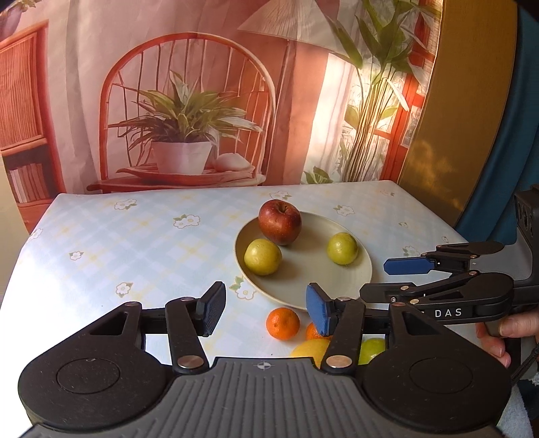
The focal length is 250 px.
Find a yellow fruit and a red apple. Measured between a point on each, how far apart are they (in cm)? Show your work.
Yellow fruit: at (262, 257), depth ≈ 30.4 cm
Red apple: at (279, 219), depth ≈ 34.6 cm
Difference across the image ≈ 5.2 cm
Depth difference = 34.6 - 30.4 = 4.2 cm
Straight-line distance = √(difference across the image² + depth difference²) = √(5.2² + 4.2²) = 6.7 cm
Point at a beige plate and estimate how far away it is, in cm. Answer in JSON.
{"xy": [306, 263], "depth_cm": 35.5}
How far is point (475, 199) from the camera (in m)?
0.680
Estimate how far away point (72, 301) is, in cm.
24.3
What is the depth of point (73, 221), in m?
0.361
